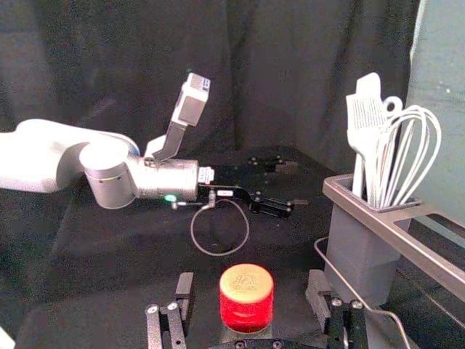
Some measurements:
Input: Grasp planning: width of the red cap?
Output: 29mm
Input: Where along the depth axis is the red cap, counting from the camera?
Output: 144mm
